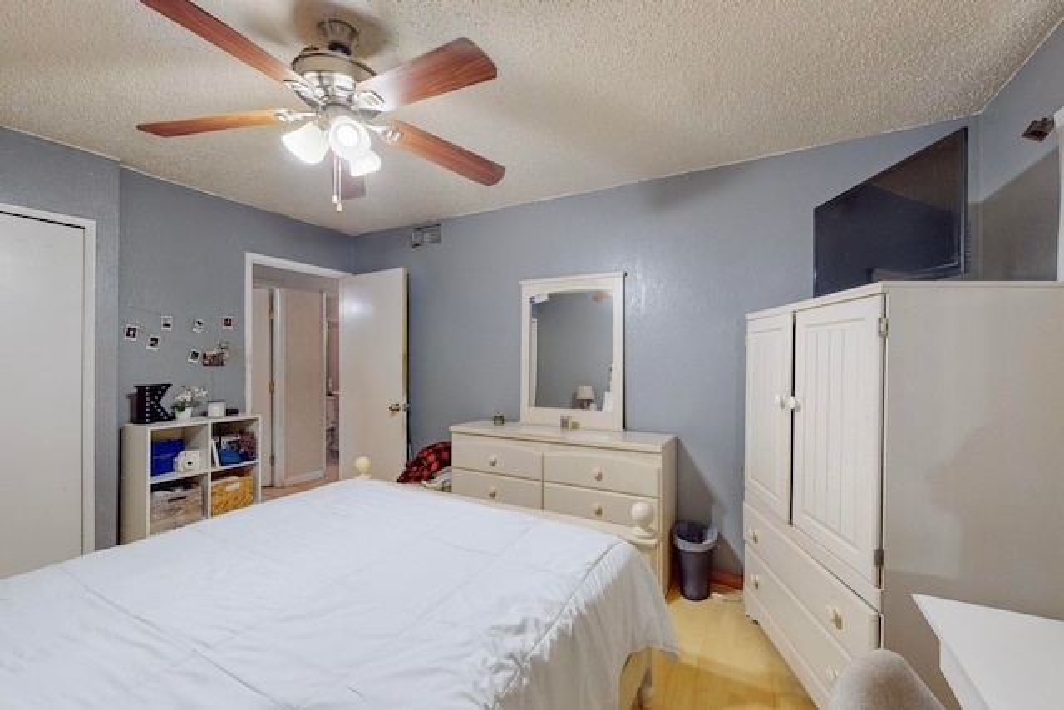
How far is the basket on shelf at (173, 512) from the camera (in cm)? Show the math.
Opposite edges: (149, 510), (203, 510)
Physical size ≈ 32.2 cm
Size in pixels = 203 − 149 = 54 px
Focal length ≈ 440 px
Distance = focal length × physical size ÷ size in pixels = 440 × 32.2 ÷ 54 = 262.4 cm
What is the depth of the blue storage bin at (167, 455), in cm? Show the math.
Opposite edges: (168, 438), (168, 473)
Physical size ≈ 20.5 cm
Size in pixels = 473 − 438 = 35 px
Distance = focal length × physical size ÷ size in pixels = 440 × 20.5 ÷ 35 = 257.7 cm
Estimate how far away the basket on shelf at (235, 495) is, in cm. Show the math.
Opposite edges: (210, 495), (255, 495)
Physical size ≈ 29.3 cm
Size in pixels = 255 − 210 = 45 px
Distance = focal length × physical size ÷ size in pixels = 440 × 29.3 ÷ 45 = 286.5 cm
